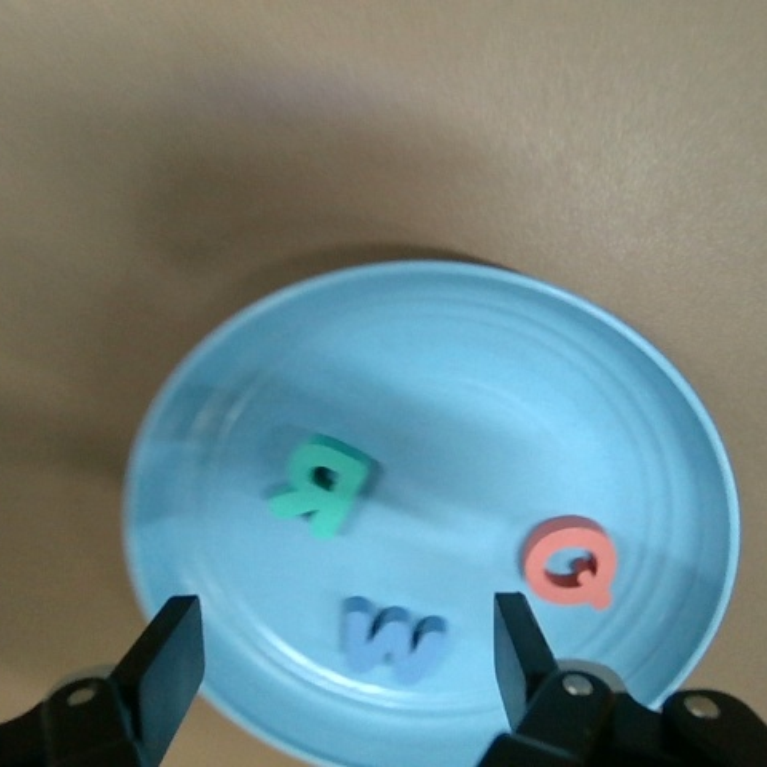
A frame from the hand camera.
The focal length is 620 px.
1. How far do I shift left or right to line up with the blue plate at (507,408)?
5.0 cm right.
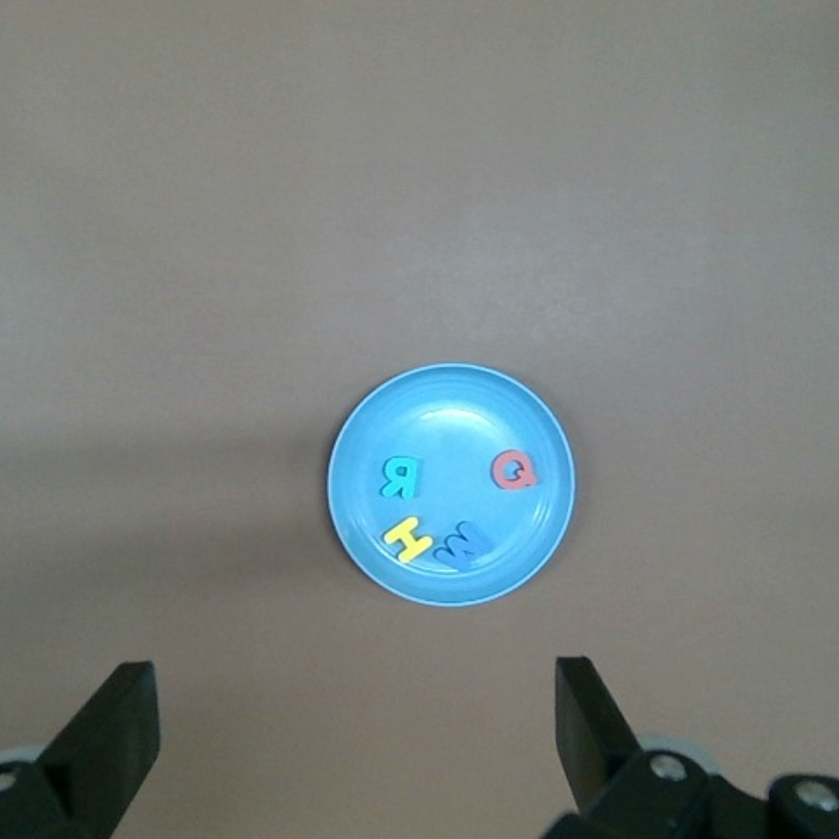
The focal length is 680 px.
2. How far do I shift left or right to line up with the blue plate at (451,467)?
5.5 cm right.
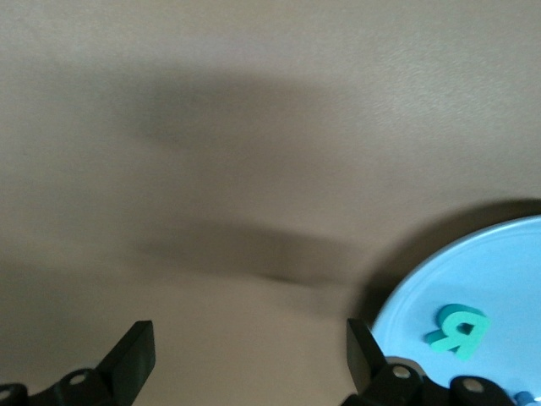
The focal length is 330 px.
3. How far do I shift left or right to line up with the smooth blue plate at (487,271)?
13.8 cm right.
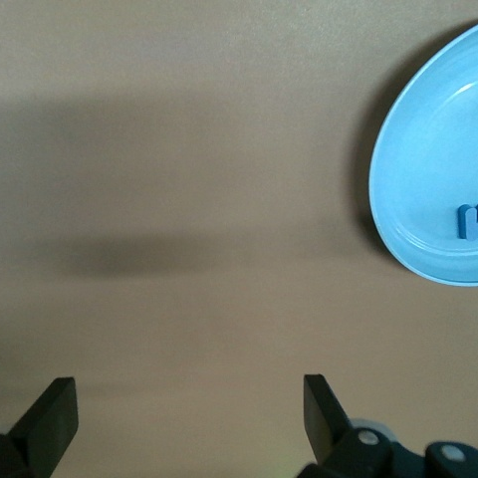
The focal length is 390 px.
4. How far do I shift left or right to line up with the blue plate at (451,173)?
19.1 cm right.
